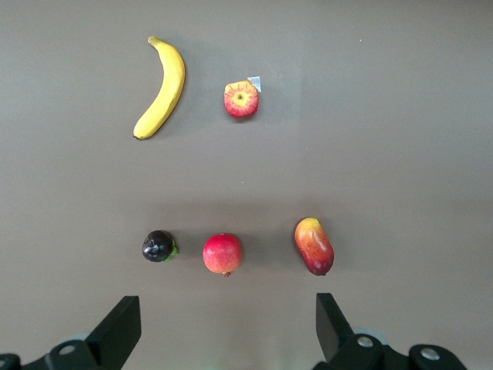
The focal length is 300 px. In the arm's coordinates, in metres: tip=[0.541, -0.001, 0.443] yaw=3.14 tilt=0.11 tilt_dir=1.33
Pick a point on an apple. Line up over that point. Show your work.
Apple: at (240, 94)
Where the gripper would land: (249, 176)
Gap right in the image ≈ -0.011 m
Gap up in the image ≈ 0.156 m
Image right, in the arm's axes = (cos(yaw), sin(yaw)) = (cos(3.14), sin(3.14)) = (-1.000, 0.002)
Image up, in the arm's axes = (-sin(yaw), cos(yaw)) = (-0.002, -1.000)
Move = gap right × image right + gap up × image up = -0.011 × (-1.000, 0.002) + 0.156 × (-0.002, -1.000) = (0.011, -0.156) m
New position = tip + move = (0.541, -0.001) + (0.011, -0.156) = (0.552, -0.157) m
Length of the move = √(0.011² + (-0.156)²) = 0.156 m
Lined up before moving (within 0.02 m)? 0.156 ≥ 0.02, so no
